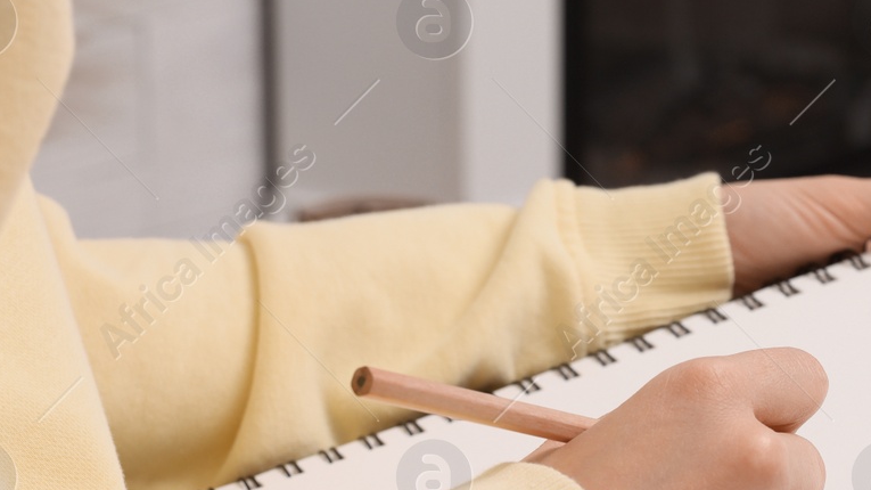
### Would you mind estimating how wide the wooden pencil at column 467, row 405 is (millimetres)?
Somewhere near 8 millimetres.

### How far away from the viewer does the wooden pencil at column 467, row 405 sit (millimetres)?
Estimated at 706 millimetres.

